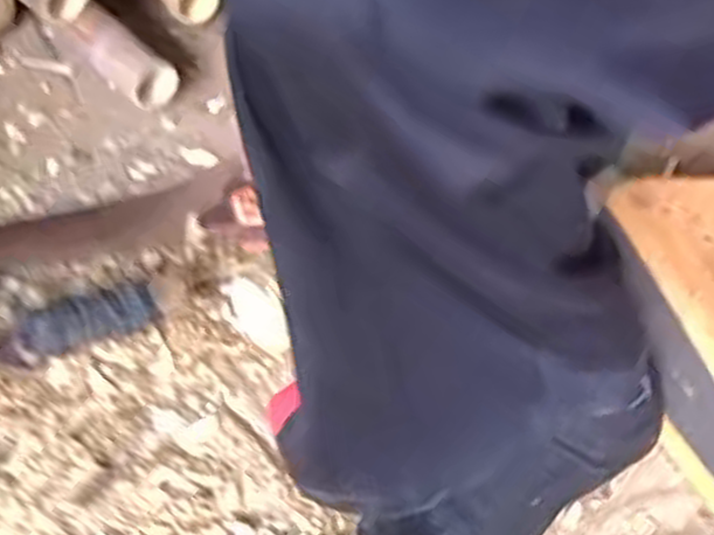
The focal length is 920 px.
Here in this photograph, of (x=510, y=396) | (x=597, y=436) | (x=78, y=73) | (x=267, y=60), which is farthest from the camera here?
(x=78, y=73)

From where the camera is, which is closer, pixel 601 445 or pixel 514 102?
pixel 514 102

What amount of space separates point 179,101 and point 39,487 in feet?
1.41

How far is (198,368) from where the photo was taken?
66.2 centimetres

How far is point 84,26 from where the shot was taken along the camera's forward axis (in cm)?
85.2

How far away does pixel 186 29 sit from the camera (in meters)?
0.93

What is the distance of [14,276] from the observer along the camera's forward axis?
68.3 centimetres

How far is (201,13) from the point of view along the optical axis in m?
0.94

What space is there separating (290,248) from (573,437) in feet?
0.85

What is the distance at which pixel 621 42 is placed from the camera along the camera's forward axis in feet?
1.07

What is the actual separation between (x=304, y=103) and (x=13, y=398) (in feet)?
1.32

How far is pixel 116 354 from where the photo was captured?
657mm

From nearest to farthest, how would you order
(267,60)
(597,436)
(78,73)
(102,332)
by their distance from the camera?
(267,60), (597,436), (102,332), (78,73)

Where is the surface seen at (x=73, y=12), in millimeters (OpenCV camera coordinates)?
(-265, -239, 840)

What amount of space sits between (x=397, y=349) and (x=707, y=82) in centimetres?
18.8

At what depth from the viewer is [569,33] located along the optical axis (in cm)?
32.1

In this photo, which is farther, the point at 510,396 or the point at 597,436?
the point at 597,436

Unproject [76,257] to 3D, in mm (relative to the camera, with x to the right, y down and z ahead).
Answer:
(-219, -8, 703)

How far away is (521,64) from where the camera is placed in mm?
323

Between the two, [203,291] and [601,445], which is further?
[203,291]

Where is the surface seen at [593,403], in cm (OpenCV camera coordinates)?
(13.8, 8.0, 55.8)

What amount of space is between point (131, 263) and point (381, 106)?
44.3 centimetres

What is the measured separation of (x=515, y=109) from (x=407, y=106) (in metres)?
0.04
